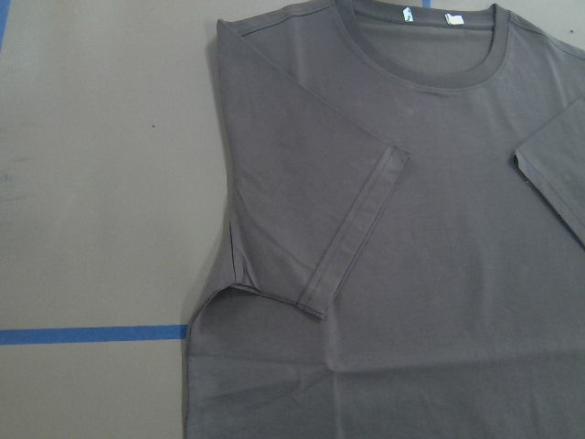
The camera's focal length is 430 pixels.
At what distance from the camera does the point at (486,204) appear, in mm? Roughly is fine. 391 mm.
Let me know whether the point at (101,195) is farther from the camera than 750 mm. Yes or no? No.
Is the point at (421,249) in excess of 650 mm from the lens? Yes or no? No.
How far off is the point at (406,72) from whoever took this picture, in mm? Roughly is fine. 422 mm.
camera to the point at (175,70) distance pls
Use mm. Roughly is fine. 372 mm.
Kindly provide the distance between the point at (406,72) and the point at (386,249). Use mm. Roughly is fine. 186 mm.
Between the point at (494,294) and the point at (175,70), how far is it, in mm? Roughly is fine. 338 mm.
What's the camera depth reading for the point at (494,294), in mm? Roughly is fine. 365 mm.
